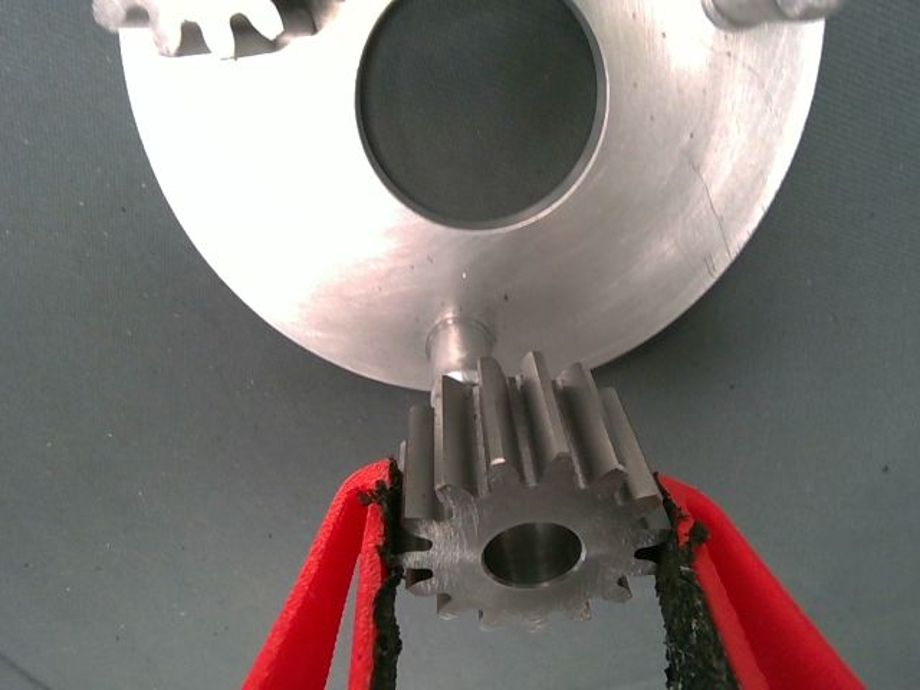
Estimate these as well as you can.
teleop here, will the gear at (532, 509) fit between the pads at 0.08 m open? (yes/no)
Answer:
Yes.
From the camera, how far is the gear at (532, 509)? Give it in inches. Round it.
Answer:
I'd estimate 3 in.
